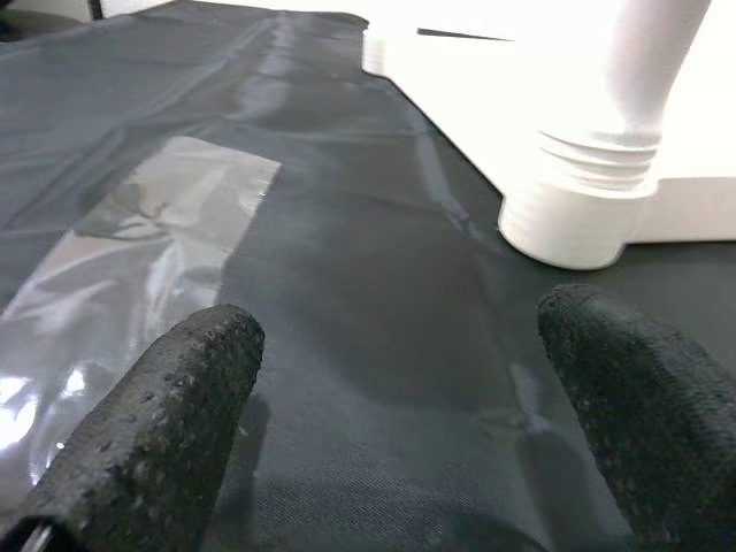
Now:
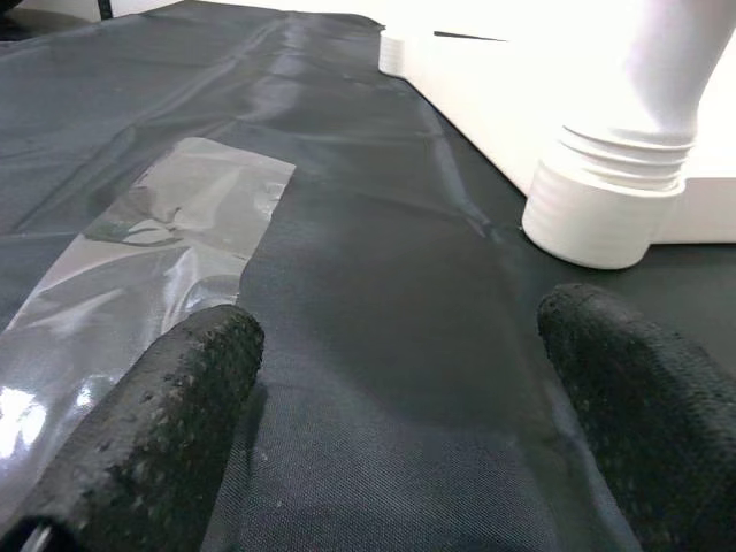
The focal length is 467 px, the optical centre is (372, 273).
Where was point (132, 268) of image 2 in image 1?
[121, 261]
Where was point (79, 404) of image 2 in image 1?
[71, 387]
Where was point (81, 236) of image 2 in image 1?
[71, 231]
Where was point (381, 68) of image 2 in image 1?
[364, 67]
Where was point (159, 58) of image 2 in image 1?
[149, 58]
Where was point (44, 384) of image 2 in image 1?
[36, 369]
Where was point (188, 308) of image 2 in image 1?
[174, 298]
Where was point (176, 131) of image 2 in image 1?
[165, 130]
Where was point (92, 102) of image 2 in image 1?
[83, 102]
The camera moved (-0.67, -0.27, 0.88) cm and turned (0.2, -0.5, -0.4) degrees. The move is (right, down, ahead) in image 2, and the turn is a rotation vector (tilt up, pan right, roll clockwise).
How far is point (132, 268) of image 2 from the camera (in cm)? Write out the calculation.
Same point in image 1: (121, 261)
Lens distortion: small
Without the rotation = (121, 261) rotated by (-0.2, 0.5, 0.4) degrees = (126, 261)
Parallax in y = 261 − 268 = -7 px, too small to triangulate
Estimated depth ≈ 16.8 cm
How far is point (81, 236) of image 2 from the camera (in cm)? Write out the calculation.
Same point in image 1: (71, 231)
Lens distortion: small
Without the rotation = (71, 231) rotated by (-0.2, 0.5, 0.4) degrees = (77, 231)
Parallax in y = 231 − 236 = -5 px, too small to triangulate
Estimated depth ≈ 18.6 cm
